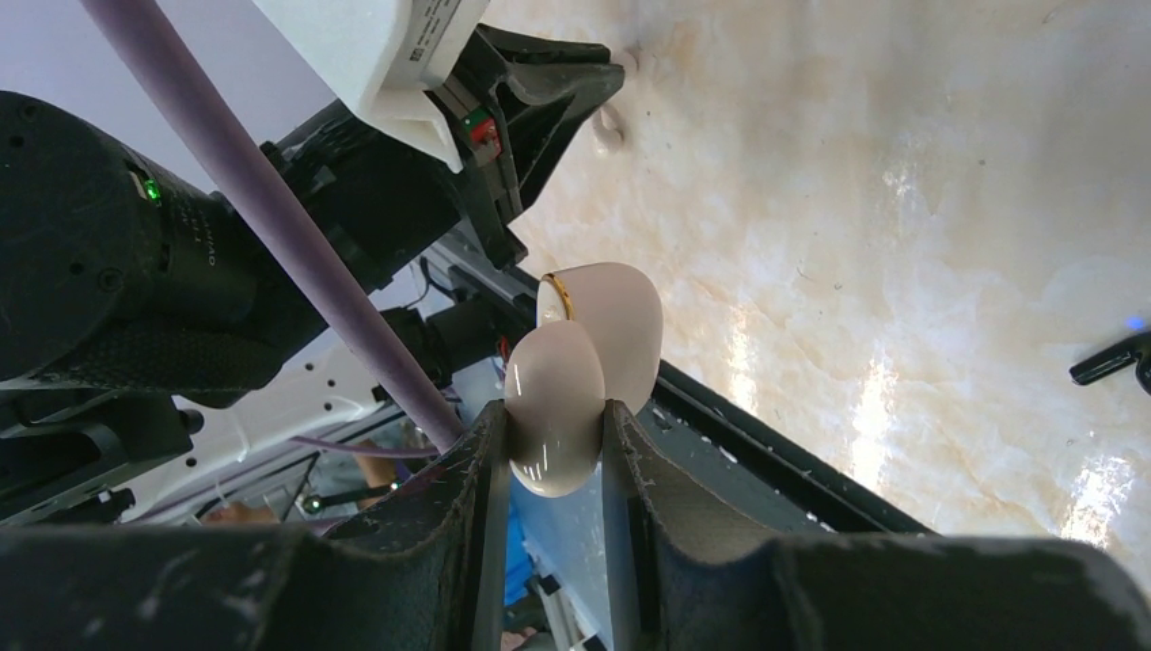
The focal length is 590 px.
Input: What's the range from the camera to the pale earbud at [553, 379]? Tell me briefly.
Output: From where the picture was taken, the pale earbud at [553, 379] is about 5.0 inches away.
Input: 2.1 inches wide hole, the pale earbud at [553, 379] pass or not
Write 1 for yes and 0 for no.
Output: 1
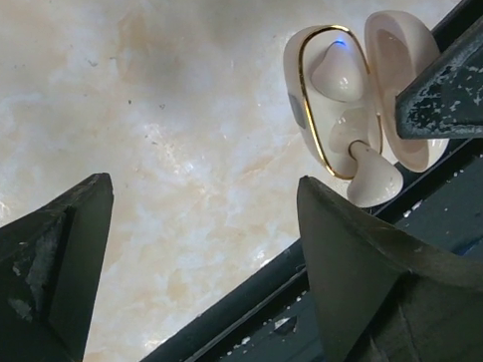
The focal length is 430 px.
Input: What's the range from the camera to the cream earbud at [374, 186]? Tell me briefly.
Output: From where the picture was taken, the cream earbud at [374, 186] is about 5.4 inches away.
